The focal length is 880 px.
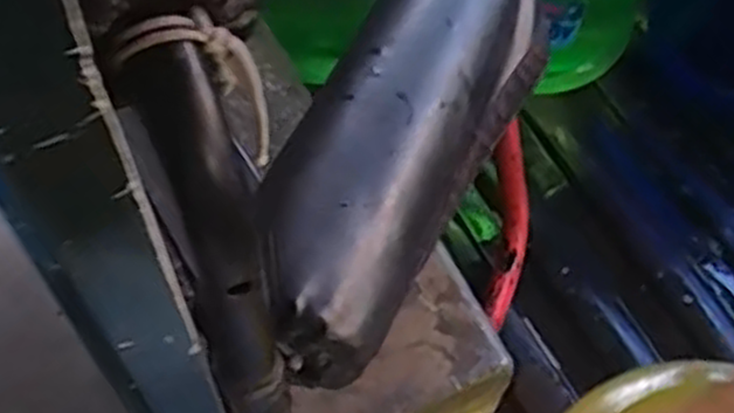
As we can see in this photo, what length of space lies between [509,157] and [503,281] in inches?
5.64

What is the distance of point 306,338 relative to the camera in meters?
0.483

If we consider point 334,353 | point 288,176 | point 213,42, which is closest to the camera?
point 213,42

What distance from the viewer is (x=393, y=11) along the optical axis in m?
0.631

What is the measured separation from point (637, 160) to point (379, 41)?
598 mm

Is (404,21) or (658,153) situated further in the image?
(658,153)

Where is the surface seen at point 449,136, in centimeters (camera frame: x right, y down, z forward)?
(5.5, -4.7, 59.1)

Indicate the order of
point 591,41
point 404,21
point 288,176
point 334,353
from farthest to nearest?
point 591,41 > point 404,21 > point 288,176 > point 334,353

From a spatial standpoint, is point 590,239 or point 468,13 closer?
point 468,13

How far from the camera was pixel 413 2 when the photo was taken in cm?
63.7

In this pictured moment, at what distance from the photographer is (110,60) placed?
31.3 centimetres

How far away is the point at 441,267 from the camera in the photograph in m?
0.674

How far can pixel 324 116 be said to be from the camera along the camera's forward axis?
57.8 centimetres

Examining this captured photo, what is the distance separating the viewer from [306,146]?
1.870 ft

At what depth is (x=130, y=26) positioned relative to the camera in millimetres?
311

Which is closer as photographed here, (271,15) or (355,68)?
(355,68)

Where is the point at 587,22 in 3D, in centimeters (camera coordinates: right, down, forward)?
(25.8, -21.5, 102.7)

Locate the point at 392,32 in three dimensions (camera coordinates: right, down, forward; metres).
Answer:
(0.018, -0.122, 0.620)

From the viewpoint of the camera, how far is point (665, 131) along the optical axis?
108.5cm

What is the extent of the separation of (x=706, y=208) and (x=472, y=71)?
557 millimetres

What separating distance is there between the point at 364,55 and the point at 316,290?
0.628 feet

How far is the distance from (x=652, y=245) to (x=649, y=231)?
19 millimetres

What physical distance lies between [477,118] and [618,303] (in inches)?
17.84
